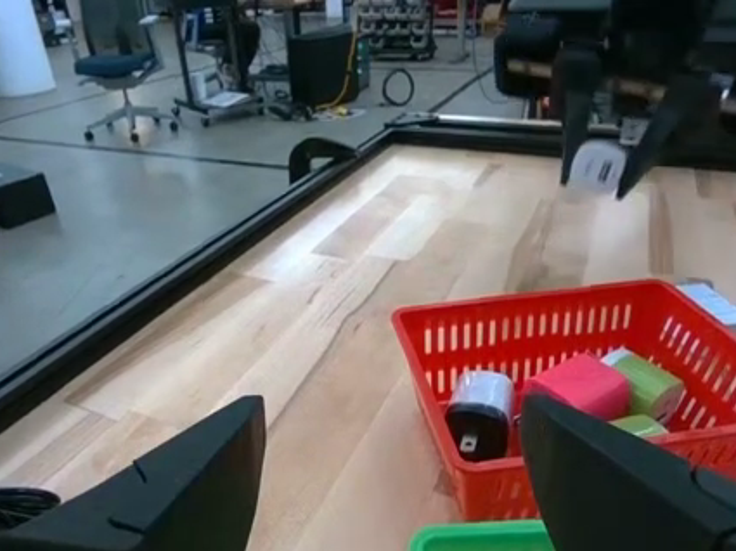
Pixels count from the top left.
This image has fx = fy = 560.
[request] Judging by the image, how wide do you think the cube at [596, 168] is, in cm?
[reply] About 3.0 cm.
